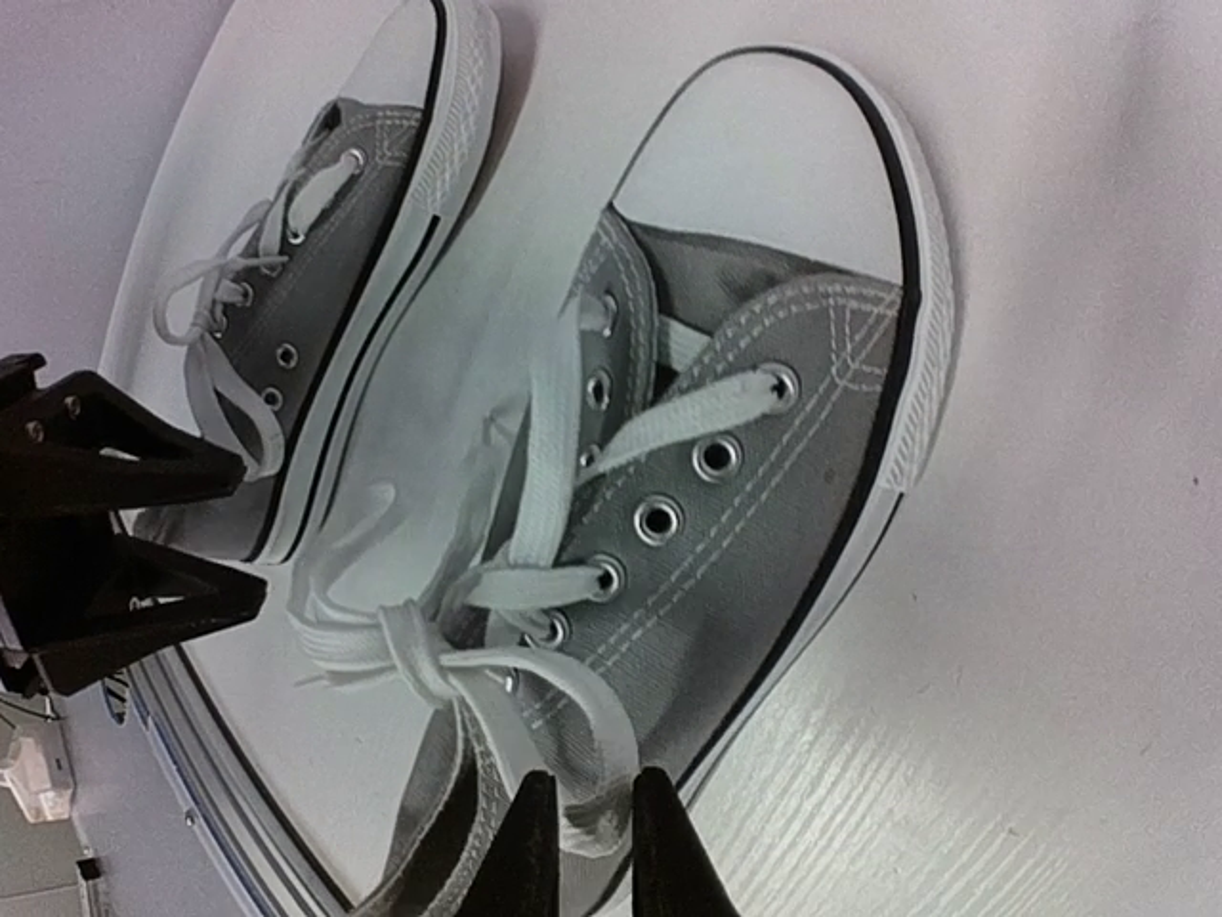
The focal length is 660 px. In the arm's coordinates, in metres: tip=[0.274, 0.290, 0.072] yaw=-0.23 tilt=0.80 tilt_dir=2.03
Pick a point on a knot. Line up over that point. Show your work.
Knot: pixel (417, 644)
Where the gripper would land: (723, 723)
Offset right in the picture ≈ -0.048 m
Offset up in the picture ≈ 0.018 m
Picture right, in the arm's axes = (cos(yaw), sin(yaw)) = (cos(-0.23), sin(-0.23)) = (0.974, -0.228)
Picture up, in the arm's axes = (-sin(yaw), cos(yaw)) = (0.228, 0.974)
Move = offset right · picture right + offset up · picture up = -0.048 · (0.974, -0.228) + 0.018 · (0.228, 0.974) = (-0.043, 0.028) m
Target = tip + move = (0.274, 0.290) + (-0.043, 0.028) = (0.231, 0.318) m
Distance to move = √((-0.043)² + 0.028²) = 0.051 m
Lined up before the move (within 0.02 m)? 0.051 ≥ 0.02, so no
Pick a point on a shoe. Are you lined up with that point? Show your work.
Shoe: pixel (739, 371)
Where the gripper would land: (723, 723)
Offset right in the picture ≈ 0.011 m
Offset up in the picture ≈ 0.070 m
Picture right, in the arm's axes = (cos(yaw), sin(yaw)) = (cos(-0.23), sin(-0.23)) = (0.974, -0.228)
Picture up, in the arm's axes = (-sin(yaw), cos(yaw)) = (0.228, 0.974)
Move = offset right · picture right + offset up · picture up = 0.011 · (0.974, -0.228) + 0.070 · (0.228, 0.974) = (0.027, 0.066) m
Target = tip + move = (0.274, 0.290) + (0.027, 0.066) = (0.301, 0.356) m
Distance to move = √(0.027² + 0.066²) = 0.071 m
Lined up (within 0.02 m)? 0.071 ≥ 0.02, so no
